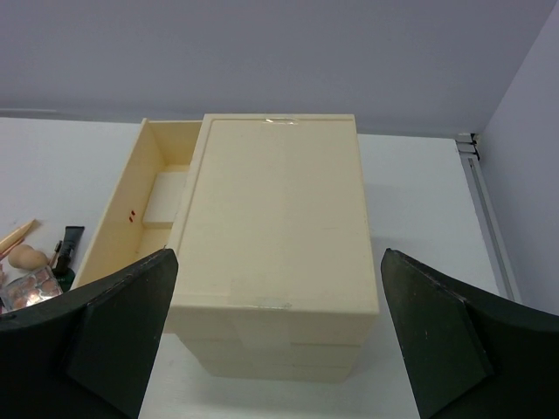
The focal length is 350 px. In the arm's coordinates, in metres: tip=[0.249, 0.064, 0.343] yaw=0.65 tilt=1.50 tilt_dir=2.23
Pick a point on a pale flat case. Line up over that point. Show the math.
Pale flat case: pixel (166, 194)
Going straight down, the gripper lands at: (288, 393)
Offset right in the image ≈ -0.134 m
Offset up in the image ≈ 0.175 m
Image right, in the arm's axes = (cos(yaw), sin(yaw)) = (cos(0.65), sin(0.65)) = (0.796, 0.605)
Image up, in the arm's axes = (-sin(yaw), cos(yaw)) = (-0.605, 0.796)
Move = offset right × image right + offset up × image up = -0.134 × (0.796, 0.605) + 0.175 × (-0.605, 0.796) = (-0.213, 0.058) m
Goal = tip + move = (0.249, 0.064) + (-0.213, 0.058) = (0.036, 0.122) m
Length of the move = √((-0.213)² + 0.058²) = 0.221 m
Already lined up (within 0.02 m)? 0.221 ≥ 0.02, so no
